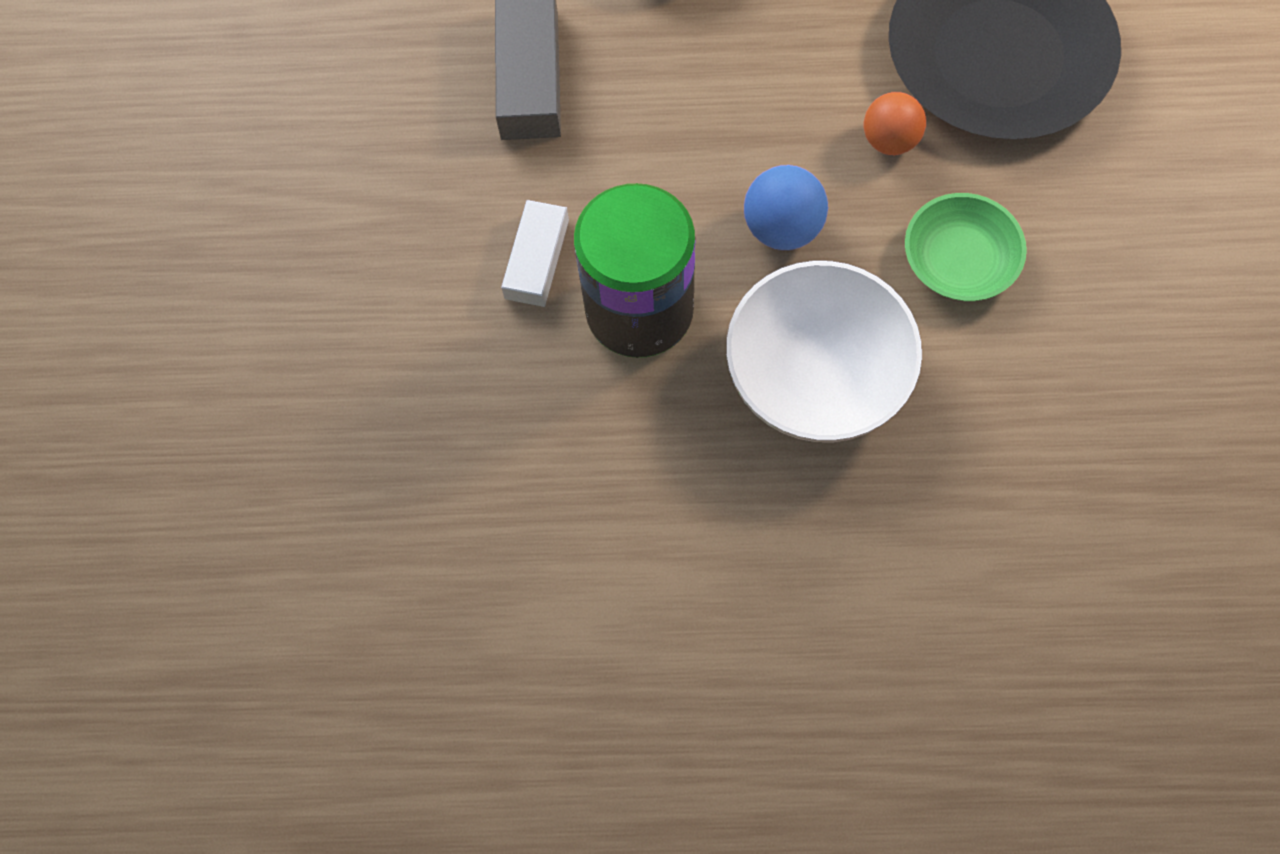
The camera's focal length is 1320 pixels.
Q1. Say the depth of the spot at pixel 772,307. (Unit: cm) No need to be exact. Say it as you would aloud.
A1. eighty-eight centimetres

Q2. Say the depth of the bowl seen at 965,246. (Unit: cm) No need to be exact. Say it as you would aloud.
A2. ninety-one centimetres

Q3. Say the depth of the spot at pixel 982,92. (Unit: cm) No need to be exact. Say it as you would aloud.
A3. ninety-five centimetres

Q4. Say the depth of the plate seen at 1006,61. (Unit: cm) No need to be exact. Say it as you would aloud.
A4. ninety-six centimetres

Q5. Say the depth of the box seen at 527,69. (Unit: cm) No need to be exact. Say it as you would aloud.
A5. ninety-four centimetres

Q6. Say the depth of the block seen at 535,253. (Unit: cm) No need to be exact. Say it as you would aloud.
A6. ninety centimetres

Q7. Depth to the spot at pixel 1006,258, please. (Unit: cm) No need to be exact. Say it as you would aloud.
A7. ninety centimetres

